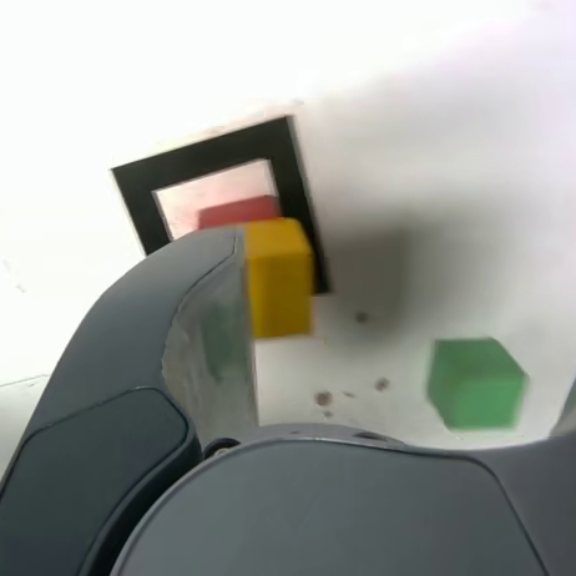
Q1. To put the green cube at (x=475, y=383) dead centre, is aiming the camera a bit more to the right the correct fix?
A1. yes

Q2. Horizontally in the camera view, the space between the green cube at (x=475, y=383) and the yellow cube at (x=276, y=244) lies on which side of the green cube at (x=475, y=383), left or right?
A2. left

Q3. If you index the photo as a matrix with rows counted from the top, does the yellow cube at (x=276, y=244) sit in a later row than the green cube at (x=475, y=383)?
A3. no

